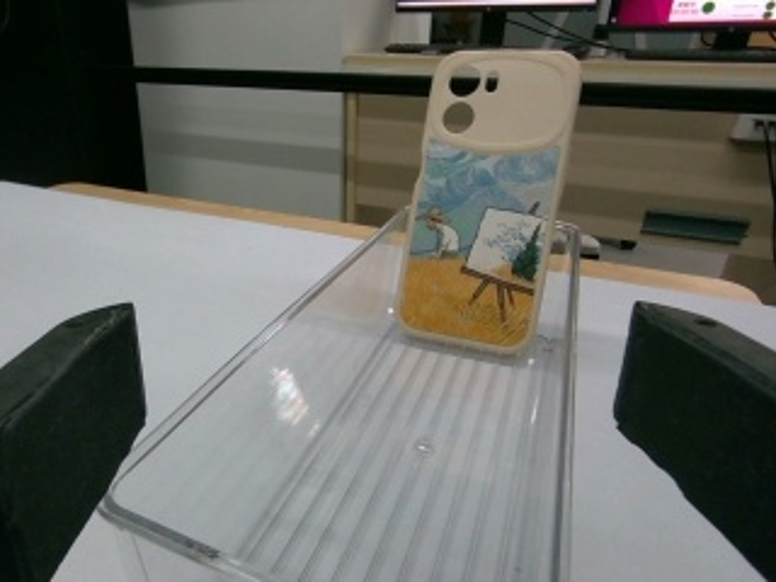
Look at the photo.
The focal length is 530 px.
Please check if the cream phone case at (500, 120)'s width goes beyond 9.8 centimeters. No.
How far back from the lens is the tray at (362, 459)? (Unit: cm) 22.3 centimeters.
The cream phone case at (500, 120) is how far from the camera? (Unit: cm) 29.2 centimeters.
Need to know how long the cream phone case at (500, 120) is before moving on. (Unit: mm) 163 millimeters.
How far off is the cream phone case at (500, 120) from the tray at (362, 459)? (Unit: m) 0.197 meters.
